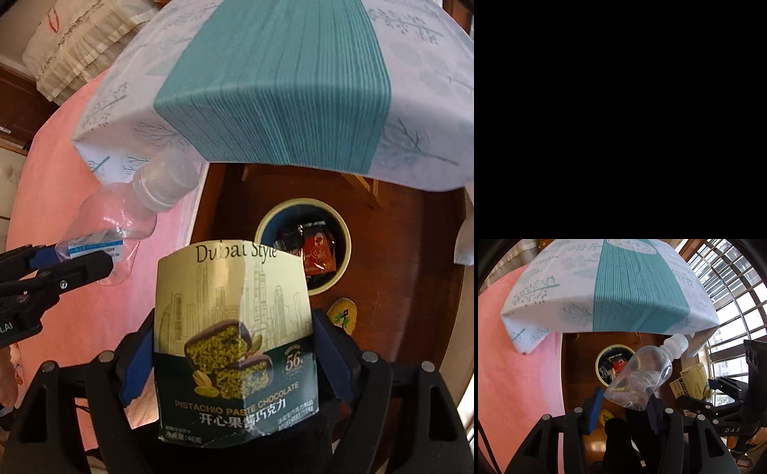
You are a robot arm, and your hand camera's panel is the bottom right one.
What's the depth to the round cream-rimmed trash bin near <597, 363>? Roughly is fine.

Approximately 56 centimeters

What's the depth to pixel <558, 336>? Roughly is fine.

Approximately 40 centimeters

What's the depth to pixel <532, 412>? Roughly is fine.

Approximately 22 centimeters

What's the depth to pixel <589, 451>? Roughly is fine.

Approximately 65 centimeters

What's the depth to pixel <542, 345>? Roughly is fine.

Approximately 28 centimeters

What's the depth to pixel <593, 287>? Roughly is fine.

Approximately 17 centimeters

